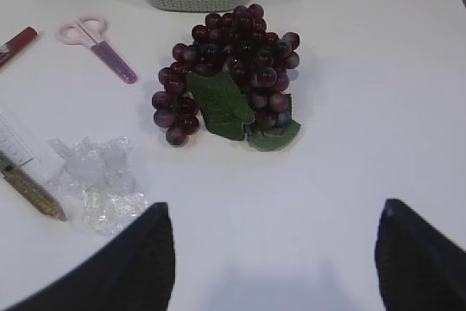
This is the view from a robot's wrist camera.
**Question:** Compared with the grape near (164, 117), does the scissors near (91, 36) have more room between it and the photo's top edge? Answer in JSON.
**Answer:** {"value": "no"}

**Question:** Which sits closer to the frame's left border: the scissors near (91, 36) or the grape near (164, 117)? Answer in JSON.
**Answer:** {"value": "the scissors"}

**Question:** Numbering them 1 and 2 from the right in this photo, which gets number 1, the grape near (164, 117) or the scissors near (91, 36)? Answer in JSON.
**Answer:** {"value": "the grape"}

